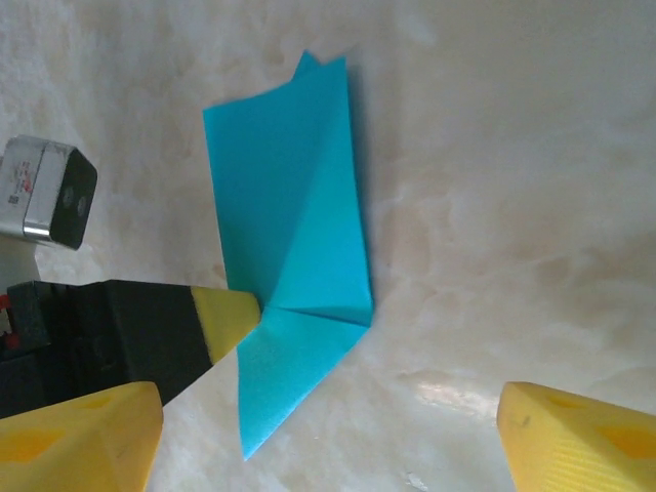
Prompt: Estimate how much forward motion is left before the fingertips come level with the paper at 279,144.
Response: 4.5 in

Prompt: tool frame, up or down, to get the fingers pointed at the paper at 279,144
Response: Up

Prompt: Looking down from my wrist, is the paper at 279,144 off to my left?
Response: Yes

